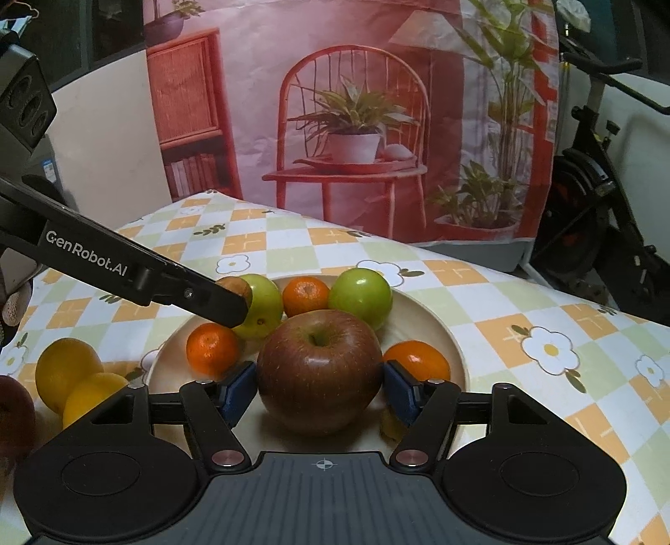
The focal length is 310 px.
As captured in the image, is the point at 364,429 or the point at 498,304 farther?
the point at 498,304

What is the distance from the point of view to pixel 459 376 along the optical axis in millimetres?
163

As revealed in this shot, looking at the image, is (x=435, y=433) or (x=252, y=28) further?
(x=252, y=28)

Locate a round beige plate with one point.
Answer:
(452, 335)

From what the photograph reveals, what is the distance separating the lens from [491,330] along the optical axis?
0.227 m

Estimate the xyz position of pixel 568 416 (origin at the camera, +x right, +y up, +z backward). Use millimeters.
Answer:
(166, -82, -148)

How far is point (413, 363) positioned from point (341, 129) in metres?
0.740

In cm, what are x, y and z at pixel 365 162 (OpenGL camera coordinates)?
(12.1, 35.6, -79.8)

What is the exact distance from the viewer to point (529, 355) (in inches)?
7.85

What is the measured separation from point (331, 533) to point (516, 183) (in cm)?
110.3

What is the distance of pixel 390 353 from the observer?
0.569 ft

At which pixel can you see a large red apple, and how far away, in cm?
(318,369), 12.0 cm

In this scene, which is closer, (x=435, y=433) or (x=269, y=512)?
(x=269, y=512)

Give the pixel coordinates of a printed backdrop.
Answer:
(356, 125)

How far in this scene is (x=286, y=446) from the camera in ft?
0.523

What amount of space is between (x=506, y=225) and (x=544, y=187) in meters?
0.215

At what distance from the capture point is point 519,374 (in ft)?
0.614

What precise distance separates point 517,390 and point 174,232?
47.2 centimetres

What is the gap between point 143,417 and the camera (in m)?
0.067

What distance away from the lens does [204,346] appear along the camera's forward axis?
0.194 metres
